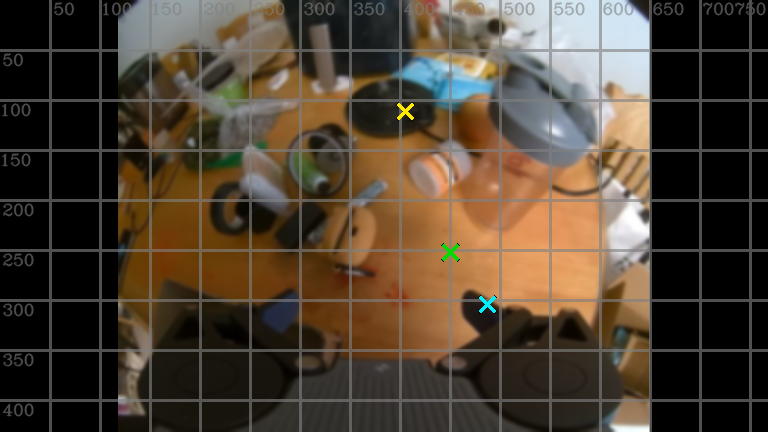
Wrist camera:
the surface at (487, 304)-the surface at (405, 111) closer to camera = surface at (487, 304)
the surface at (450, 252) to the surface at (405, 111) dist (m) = 0.237
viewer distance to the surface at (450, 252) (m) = 0.289
